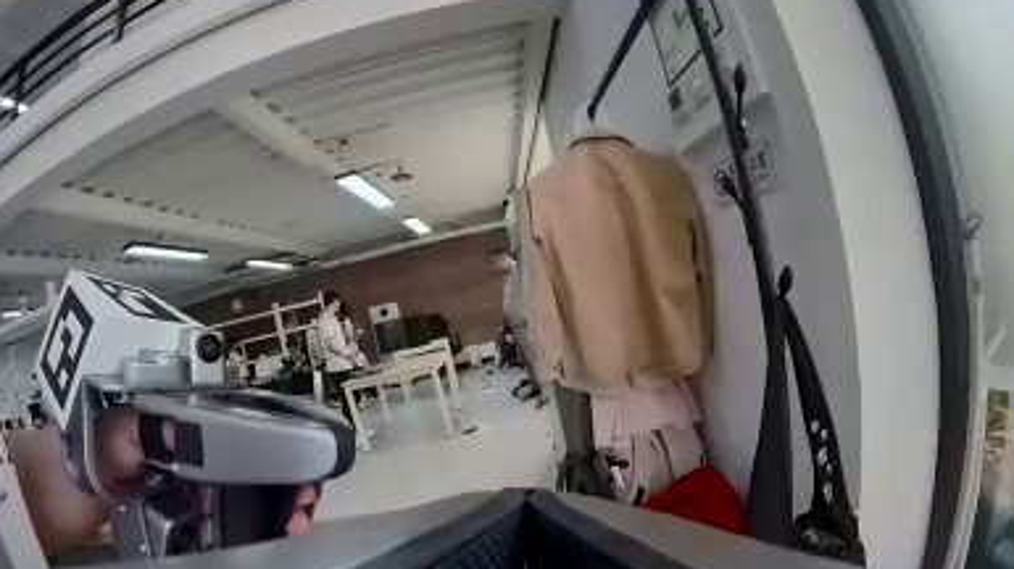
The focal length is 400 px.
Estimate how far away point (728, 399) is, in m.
1.150
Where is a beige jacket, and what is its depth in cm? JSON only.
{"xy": [617, 243], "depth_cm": 115.5}
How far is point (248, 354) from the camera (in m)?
6.201
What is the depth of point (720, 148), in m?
0.945
